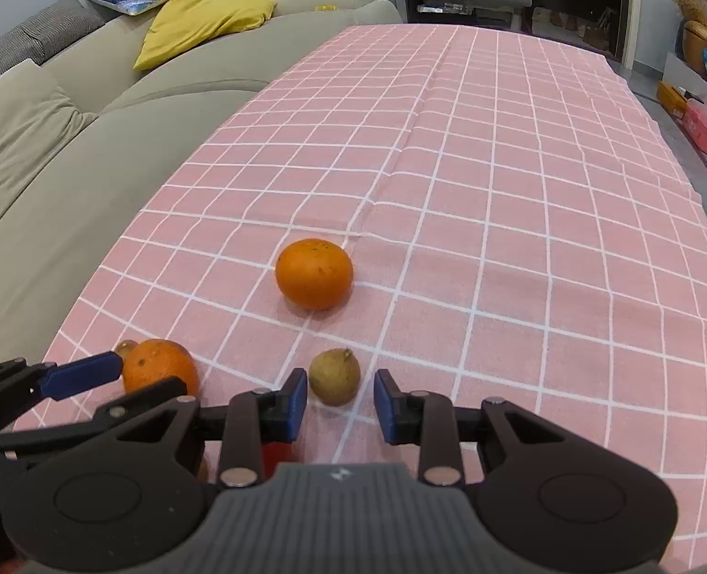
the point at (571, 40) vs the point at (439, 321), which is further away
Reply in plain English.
Of the two, the point at (571, 40) and the point at (439, 321), the farther is the point at (571, 40).
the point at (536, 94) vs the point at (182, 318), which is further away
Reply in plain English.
Of the two, the point at (536, 94) and the point at (182, 318), the farther is the point at (536, 94).
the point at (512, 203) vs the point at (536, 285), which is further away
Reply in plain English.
Of the two, the point at (512, 203) and the point at (536, 285), the farther is the point at (512, 203).
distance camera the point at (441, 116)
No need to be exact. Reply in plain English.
In camera coordinates, the point at (441, 116) has a depth of 330 mm.
